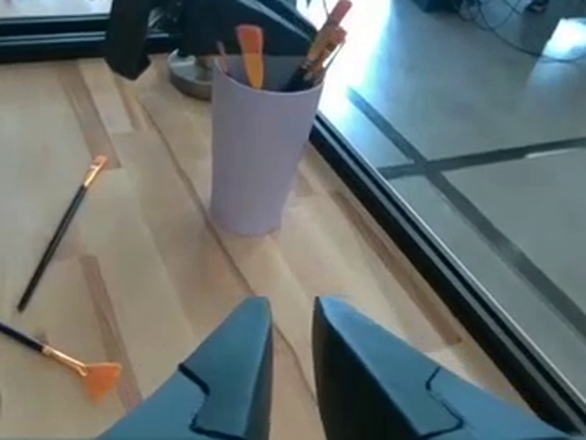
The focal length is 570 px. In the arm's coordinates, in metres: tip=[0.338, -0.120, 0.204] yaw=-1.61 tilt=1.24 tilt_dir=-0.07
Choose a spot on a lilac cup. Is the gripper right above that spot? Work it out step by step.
Lilac cup: at (262, 155)
Where the gripper would land: below the picture
Offset right in the picture ≈ 0.009 m
Offset up in the picture ≈ 0.263 m
Picture right, in the arm's axes = (cos(yaw), sin(yaw)) = (cos(-1.61), sin(-1.61)) = (-0.039, -0.999)
Picture up, in the arm's axes = (-sin(yaw), cos(yaw)) = (0.999, -0.039)
Move = offset right · picture right + offset up · picture up = 0.009 · (-0.039, -0.999) + 0.263 · (0.999, -0.039) = (0.262, -0.019) m
New position = tip + move = (0.338, -0.120) + (0.262, -0.019) = (0.600, -0.139) m
Distance to move = √(0.262² + (-0.019)²) = 0.263 m
Lined up (within 0.02 m)? 0.263 ≥ 0.02, so no
